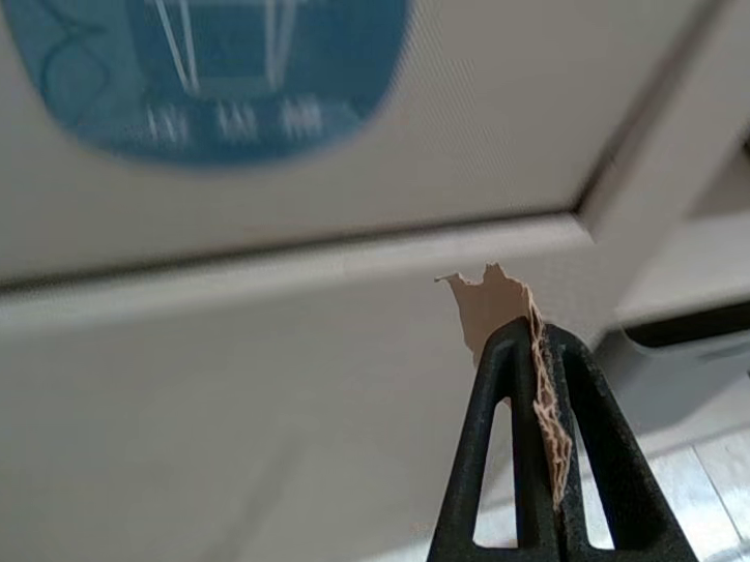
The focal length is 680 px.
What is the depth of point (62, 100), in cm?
17.2
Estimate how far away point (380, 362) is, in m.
0.350
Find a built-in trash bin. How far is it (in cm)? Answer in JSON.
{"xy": [670, 361], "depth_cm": 61.3}
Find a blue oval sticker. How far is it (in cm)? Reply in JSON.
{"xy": [201, 79], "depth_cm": 18.2}
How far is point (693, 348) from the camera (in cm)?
59.8
